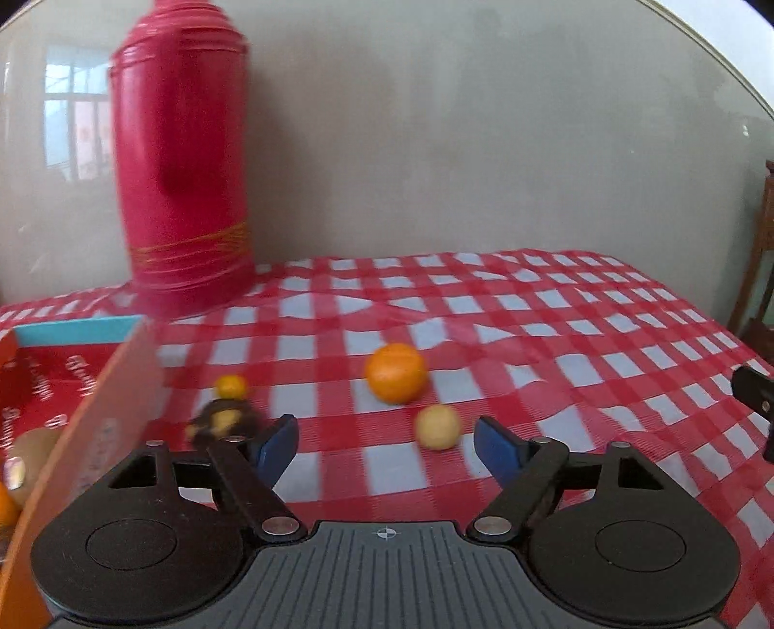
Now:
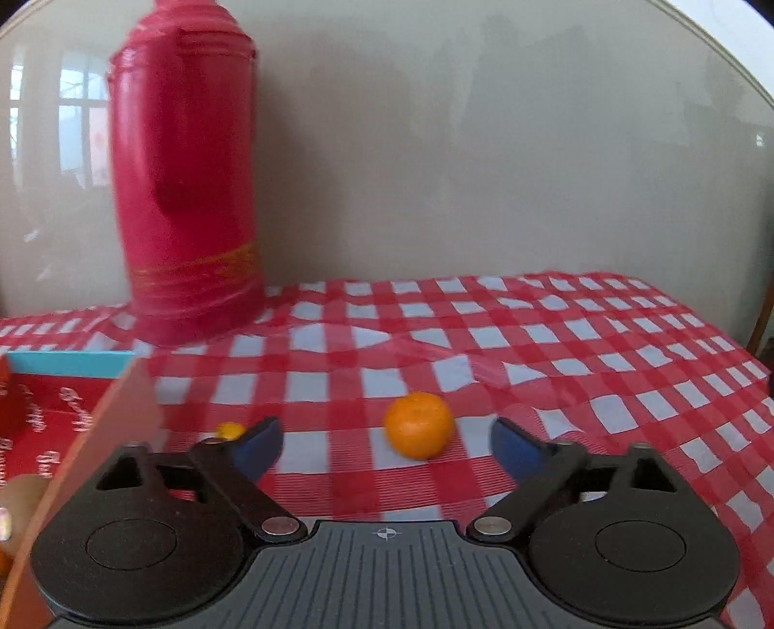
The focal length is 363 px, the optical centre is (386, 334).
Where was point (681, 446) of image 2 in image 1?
[646, 401]
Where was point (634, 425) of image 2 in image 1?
[599, 380]
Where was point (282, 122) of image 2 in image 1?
[271, 111]
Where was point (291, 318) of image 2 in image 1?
[280, 290]
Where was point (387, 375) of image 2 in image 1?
[369, 336]
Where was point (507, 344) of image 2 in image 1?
[480, 310]
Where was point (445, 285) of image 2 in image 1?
[423, 261]
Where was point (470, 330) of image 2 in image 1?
[446, 299]
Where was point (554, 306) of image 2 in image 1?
[527, 278]
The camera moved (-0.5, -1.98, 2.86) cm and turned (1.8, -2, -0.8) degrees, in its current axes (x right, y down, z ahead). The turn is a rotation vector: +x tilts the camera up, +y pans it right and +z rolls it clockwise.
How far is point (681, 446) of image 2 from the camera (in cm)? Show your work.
In image 1: (646, 401)
Lens distortion: too large to triangulate
Depth ~ 19.0 cm
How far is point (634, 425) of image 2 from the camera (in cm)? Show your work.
In image 1: (599, 380)
Lens distortion: too large to triangulate
Depth ~ 21.5 cm
